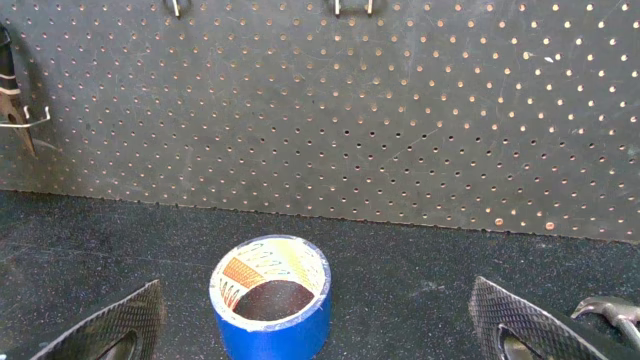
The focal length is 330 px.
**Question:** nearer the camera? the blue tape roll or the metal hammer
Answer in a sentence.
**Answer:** Between the metal hammer and the blue tape roll, the nearer to the camera turns out to be the blue tape roll.

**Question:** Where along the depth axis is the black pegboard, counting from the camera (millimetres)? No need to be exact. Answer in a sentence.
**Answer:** The camera is separated from the black pegboard by 302 millimeters.

